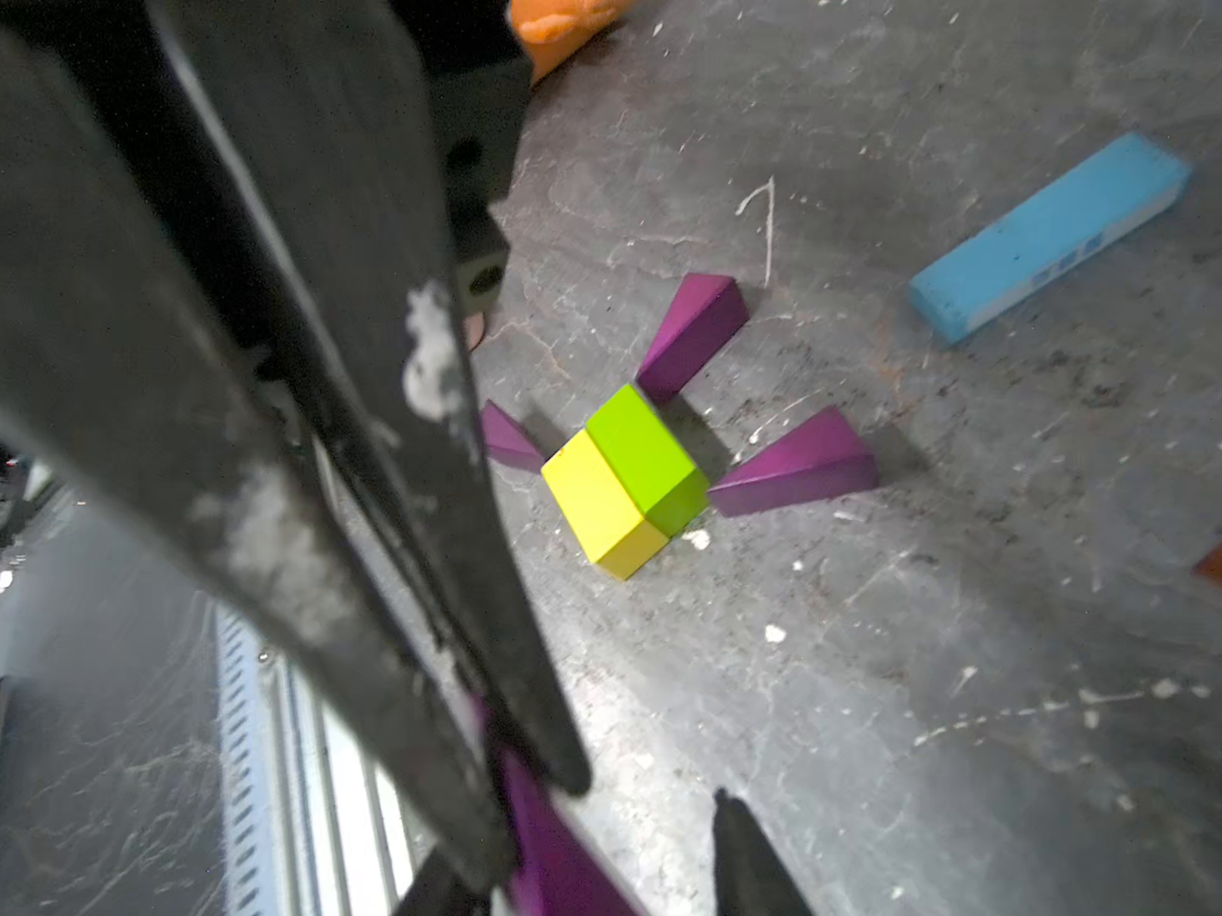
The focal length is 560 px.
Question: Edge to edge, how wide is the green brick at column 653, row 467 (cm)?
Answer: 3.0 centimeters

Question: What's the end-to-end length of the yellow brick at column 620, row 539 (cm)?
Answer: Roughly 6.5 centimeters at its longest.

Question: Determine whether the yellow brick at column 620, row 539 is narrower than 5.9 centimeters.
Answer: Yep

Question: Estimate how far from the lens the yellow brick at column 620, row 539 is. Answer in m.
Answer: It's 0.239 meters away.

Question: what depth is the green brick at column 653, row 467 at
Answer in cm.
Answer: It's about 24.3 centimeters away.

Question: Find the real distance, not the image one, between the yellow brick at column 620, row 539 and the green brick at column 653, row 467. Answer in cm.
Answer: Around 3.3 centimeters, point to point.

